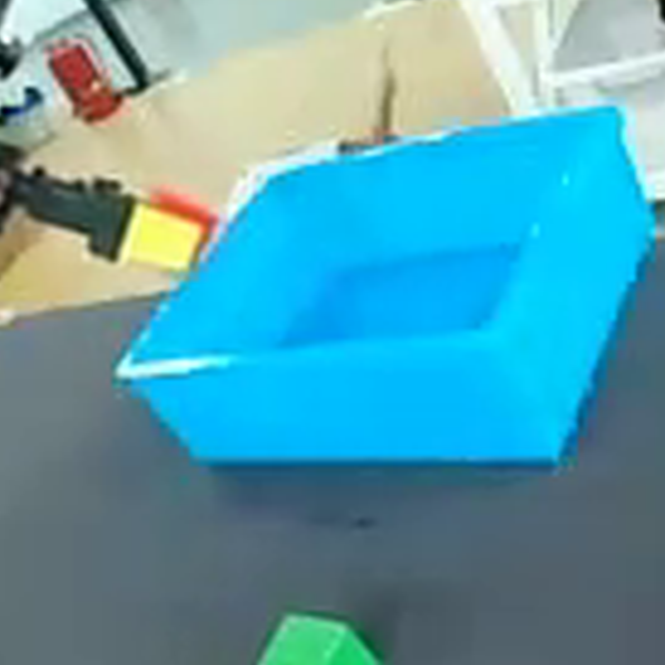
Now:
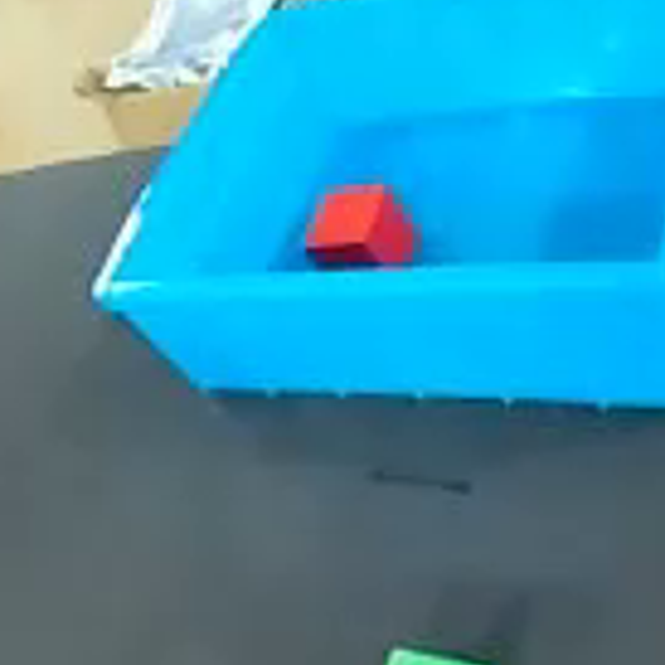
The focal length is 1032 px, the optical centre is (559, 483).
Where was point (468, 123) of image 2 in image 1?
[425, 265]
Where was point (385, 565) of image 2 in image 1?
[309, 578]
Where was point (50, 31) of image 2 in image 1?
hidden
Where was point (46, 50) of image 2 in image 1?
hidden
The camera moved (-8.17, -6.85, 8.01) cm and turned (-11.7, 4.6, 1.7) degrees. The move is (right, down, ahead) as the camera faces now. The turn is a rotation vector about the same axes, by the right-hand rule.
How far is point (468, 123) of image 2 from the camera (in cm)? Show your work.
In image 1: (425, 265)
Lens distortion: too large to triangulate
Estimated depth ~ 42.8 cm
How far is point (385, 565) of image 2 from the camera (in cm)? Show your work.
In image 1: (309, 578)
Lens distortion: small
With the camera's turn undone = (309, 578) rotated by (11.7, -4.6, -1.7) degrees = (219, 375)
Shift in y = 375 - 565 = -190 px
Pixels from centre = 375 - 483 = -108 px
Depth = (focal length * move down - pixels from centre * move ahead) / shift = (1032 * (-6.85) - (-108) * 8.01) / (-190) = (-7069.2 - (-865.08)) / (-190) = -6204.12 / (-190) = 32.7 cm
